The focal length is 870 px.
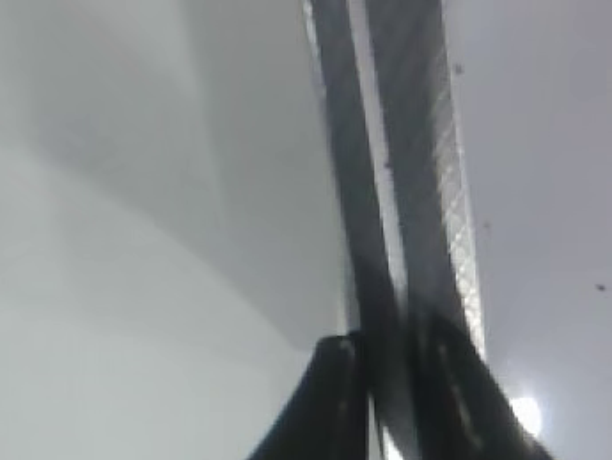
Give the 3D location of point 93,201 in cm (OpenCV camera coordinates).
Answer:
(-3.6, -0.5, 15.3)

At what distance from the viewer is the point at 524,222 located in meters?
0.150

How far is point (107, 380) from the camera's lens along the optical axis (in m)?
0.168

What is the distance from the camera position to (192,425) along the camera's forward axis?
0.579 ft

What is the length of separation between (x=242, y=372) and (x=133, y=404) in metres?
0.021

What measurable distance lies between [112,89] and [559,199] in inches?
3.05

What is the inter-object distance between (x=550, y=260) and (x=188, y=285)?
0.065 metres

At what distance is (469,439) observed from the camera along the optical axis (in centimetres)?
8.9

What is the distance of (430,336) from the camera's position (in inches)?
4.55

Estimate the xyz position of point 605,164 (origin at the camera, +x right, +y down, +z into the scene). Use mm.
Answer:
(52, -11, 146)

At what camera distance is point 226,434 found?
0.583 feet

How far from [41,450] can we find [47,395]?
0.041 feet

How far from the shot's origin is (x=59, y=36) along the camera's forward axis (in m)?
0.142

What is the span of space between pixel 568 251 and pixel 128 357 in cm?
8.2

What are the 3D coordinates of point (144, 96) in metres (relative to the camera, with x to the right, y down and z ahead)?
(-0.026, -0.022, 0.145)

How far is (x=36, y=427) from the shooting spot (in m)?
0.172

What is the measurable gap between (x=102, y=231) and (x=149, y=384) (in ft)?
0.105

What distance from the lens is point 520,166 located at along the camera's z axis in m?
0.146
